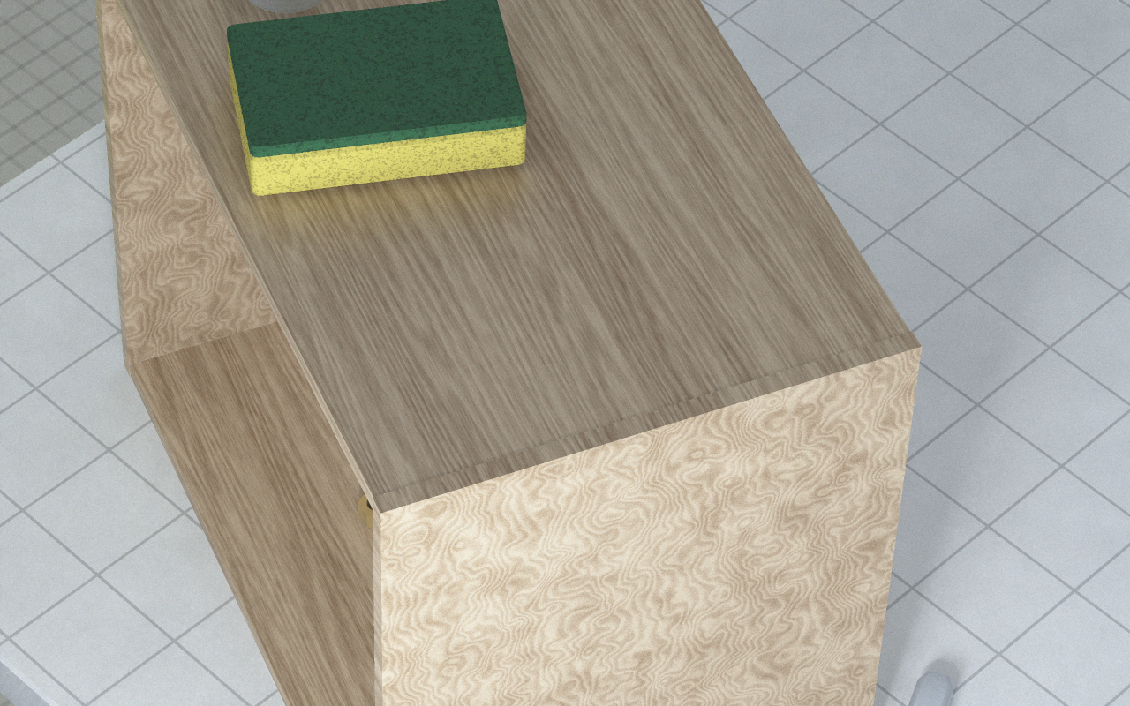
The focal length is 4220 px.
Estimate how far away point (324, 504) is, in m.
1.95
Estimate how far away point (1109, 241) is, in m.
2.08
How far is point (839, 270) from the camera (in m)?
1.69
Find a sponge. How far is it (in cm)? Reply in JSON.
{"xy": [375, 95], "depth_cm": 171.0}
